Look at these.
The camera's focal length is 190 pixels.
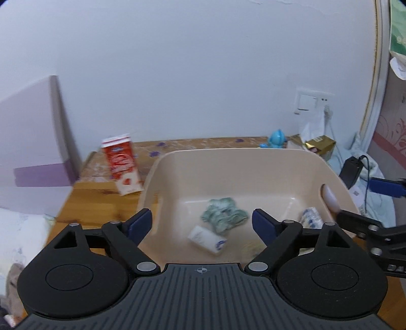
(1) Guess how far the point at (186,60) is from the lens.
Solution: 46 cm
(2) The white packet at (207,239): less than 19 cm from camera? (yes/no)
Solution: no
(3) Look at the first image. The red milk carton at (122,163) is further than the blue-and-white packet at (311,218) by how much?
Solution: 8 cm
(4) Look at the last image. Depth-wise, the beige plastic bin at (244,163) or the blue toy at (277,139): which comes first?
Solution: the beige plastic bin
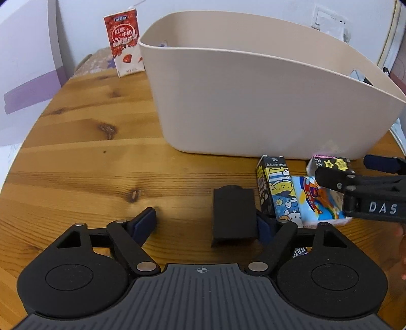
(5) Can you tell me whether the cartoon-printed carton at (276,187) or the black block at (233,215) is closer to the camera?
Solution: the black block
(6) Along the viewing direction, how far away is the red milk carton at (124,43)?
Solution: 26 cm
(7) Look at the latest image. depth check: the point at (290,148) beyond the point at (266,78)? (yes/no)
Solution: yes
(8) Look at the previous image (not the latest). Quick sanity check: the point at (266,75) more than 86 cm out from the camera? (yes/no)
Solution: no
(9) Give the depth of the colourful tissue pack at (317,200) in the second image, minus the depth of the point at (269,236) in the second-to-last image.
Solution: 4 cm
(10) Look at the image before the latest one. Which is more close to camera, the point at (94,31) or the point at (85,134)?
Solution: the point at (94,31)
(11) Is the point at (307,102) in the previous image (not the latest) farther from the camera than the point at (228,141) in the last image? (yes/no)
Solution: yes
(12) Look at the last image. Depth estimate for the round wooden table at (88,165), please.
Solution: 19 cm
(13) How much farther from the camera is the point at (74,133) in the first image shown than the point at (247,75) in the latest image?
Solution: 45 cm
